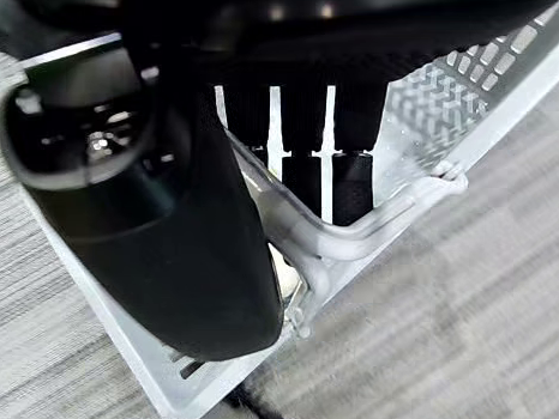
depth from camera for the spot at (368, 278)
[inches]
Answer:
24.1 in.
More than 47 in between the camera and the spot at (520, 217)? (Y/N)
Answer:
N.
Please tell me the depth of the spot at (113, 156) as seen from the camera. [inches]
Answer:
2.0 in.
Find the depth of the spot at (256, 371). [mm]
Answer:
584 mm.
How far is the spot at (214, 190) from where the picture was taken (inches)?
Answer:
2.4 in.
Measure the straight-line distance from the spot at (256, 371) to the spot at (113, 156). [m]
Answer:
0.597 m.
